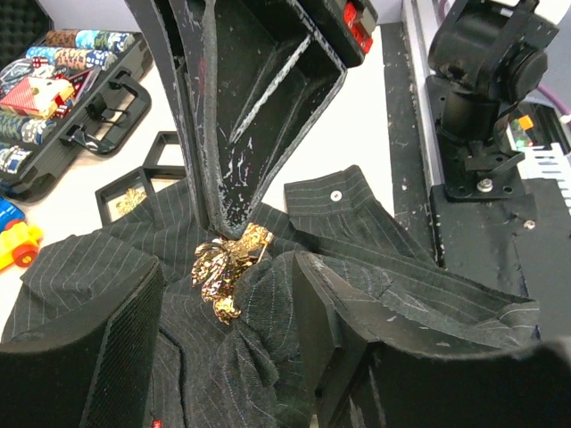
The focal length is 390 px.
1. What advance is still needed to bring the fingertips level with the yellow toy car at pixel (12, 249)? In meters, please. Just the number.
0.176
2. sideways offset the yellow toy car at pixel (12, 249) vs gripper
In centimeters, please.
left: 25.7
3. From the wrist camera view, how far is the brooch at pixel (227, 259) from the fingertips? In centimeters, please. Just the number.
0.4
